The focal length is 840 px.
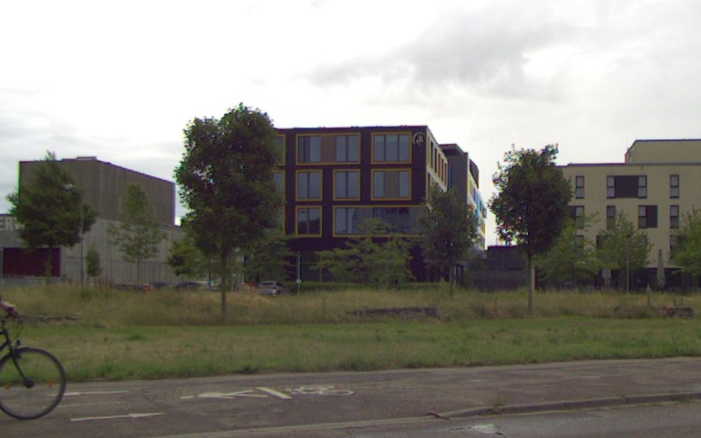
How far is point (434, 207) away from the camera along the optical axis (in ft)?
150

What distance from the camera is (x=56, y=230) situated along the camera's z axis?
5546 centimetres

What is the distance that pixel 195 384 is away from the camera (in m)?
11.5

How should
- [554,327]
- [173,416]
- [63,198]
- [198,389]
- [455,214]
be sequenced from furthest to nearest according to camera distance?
1. [63,198]
2. [455,214]
3. [554,327]
4. [198,389]
5. [173,416]

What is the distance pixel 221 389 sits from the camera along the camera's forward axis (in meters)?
10.9

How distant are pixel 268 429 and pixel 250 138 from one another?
782 inches

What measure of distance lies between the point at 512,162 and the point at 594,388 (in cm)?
2248

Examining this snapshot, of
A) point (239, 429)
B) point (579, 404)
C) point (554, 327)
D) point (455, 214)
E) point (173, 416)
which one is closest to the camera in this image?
point (239, 429)

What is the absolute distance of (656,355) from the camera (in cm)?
1522

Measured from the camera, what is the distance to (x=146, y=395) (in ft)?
34.6

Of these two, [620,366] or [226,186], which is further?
[226,186]

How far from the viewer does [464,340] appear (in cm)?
1744

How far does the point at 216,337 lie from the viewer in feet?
64.7

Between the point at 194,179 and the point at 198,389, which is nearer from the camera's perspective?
the point at 198,389

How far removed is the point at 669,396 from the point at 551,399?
186cm

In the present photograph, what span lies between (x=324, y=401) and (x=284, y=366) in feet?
9.82

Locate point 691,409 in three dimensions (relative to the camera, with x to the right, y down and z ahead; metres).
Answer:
(4.05, 2.17, 9.67)

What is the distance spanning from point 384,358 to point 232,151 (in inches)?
590

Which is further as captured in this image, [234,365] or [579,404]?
[234,365]

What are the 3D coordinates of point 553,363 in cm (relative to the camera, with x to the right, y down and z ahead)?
(348, 237, 1416)

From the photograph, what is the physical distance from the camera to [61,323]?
24739 millimetres

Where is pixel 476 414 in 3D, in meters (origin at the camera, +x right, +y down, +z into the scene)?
(1.44, 2.14, 9.42)

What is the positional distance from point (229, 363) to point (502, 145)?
21.3 metres
